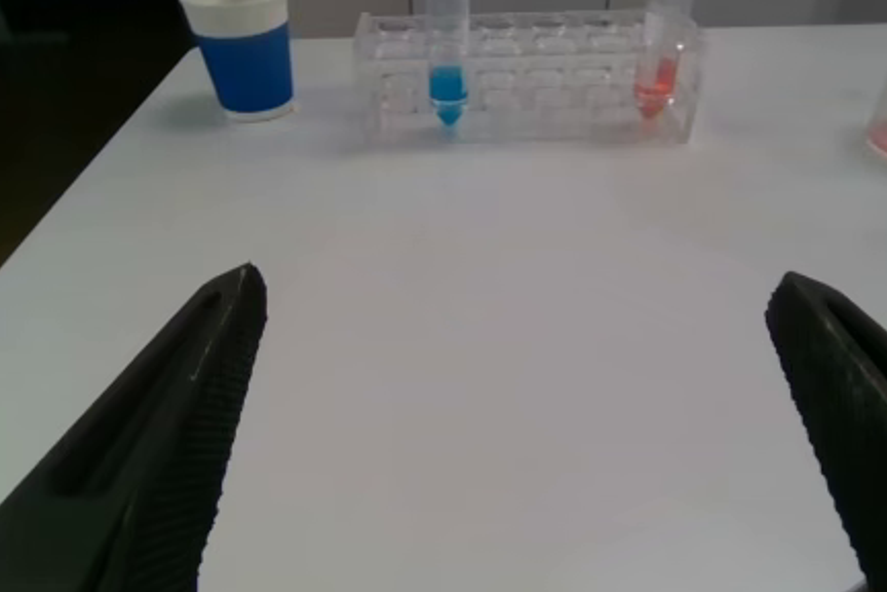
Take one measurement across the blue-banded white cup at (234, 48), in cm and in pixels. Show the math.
Physical size ~ 6.4 cm
Opposite edges: (201, 51), (289, 45)
Size in pixels = sqrt((289 - 201)**2 + (51 - 45)**2) = 88 px
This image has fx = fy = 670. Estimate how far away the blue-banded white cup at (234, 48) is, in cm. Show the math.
Depth = focal length * physical size / size in pixels = 670 * 6.4 / 88 = 48.7 cm
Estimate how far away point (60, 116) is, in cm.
236.0
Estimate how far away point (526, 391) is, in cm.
30.3
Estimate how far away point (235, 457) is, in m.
0.278
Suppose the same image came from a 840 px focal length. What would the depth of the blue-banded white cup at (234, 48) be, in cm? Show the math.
Depth = focal length * physical size / size in pixels = 840 * 6.4 / 88 = 61.1 cm
